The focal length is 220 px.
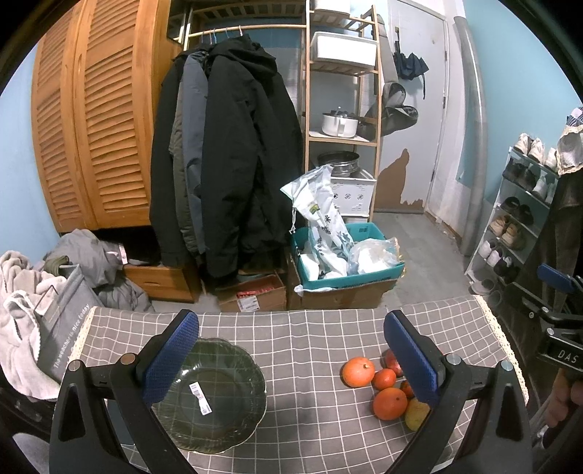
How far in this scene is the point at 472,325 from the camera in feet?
1.443

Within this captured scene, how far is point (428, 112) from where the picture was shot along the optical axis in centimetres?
131.3

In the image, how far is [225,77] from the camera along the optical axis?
462 mm

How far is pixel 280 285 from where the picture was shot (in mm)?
888

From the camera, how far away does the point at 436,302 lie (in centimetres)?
50.6

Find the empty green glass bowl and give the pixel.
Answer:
[215, 394]

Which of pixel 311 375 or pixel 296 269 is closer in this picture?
pixel 311 375

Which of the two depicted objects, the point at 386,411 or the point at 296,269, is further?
the point at 296,269

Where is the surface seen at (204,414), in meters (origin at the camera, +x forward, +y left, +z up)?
(0.310, 0.161, -0.316)

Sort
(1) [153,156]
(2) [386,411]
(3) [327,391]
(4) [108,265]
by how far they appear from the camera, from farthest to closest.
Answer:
(4) [108,265], (1) [153,156], (3) [327,391], (2) [386,411]

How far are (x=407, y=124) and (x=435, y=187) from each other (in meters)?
1.212

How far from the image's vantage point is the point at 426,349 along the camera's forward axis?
0.070 meters

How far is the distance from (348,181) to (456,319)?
614 mm

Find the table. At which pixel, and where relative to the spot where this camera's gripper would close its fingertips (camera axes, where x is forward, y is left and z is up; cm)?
(310, 335), offset (31.8, -4.3, -15.7)

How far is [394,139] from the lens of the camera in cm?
146.1

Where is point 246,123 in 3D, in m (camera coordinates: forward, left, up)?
(0.545, 0.120, 0.339)

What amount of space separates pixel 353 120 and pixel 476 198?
114.4cm

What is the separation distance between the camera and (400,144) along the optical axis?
1.484 metres

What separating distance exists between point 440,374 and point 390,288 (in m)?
0.765
